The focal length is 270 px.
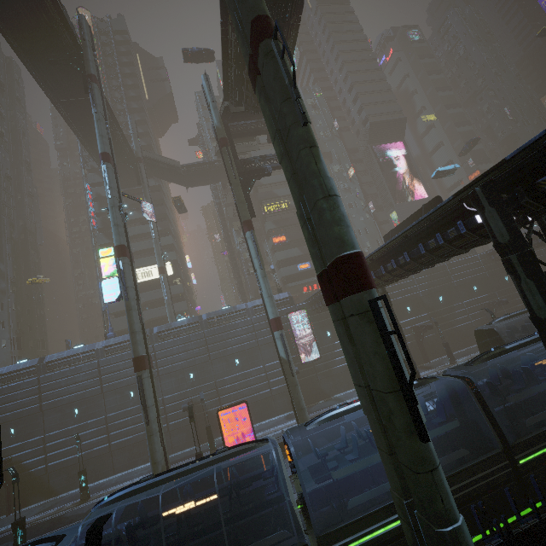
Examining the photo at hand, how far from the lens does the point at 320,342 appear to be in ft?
116

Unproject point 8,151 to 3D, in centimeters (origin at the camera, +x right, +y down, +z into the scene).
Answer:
(-5234, -2402, 5394)

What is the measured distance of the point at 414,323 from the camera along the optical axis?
3753 cm

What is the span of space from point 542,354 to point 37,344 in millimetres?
68443

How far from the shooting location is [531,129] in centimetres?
7225

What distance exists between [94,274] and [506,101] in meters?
122

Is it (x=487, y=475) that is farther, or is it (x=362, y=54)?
(x=362, y=54)

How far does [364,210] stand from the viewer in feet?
185

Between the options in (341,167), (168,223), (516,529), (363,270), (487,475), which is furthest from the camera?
(341,167)

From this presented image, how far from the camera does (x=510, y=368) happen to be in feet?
64.2

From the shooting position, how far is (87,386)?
98.9 feet

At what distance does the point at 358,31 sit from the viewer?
212 feet

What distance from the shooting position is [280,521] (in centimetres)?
1116

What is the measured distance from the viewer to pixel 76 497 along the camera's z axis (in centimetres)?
2528

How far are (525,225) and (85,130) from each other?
151 feet

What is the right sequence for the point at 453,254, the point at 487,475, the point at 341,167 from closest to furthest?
the point at 487,475
the point at 453,254
the point at 341,167

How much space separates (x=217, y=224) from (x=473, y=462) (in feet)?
230

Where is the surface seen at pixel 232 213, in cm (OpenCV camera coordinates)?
(-751, -1098, 5056)

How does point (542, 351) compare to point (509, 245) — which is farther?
point (542, 351)

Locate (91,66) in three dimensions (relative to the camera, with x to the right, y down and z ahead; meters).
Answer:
(-17.60, -20.08, 26.50)

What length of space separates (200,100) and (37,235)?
4554 centimetres

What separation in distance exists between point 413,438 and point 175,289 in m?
43.9

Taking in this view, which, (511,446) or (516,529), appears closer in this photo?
(516,529)
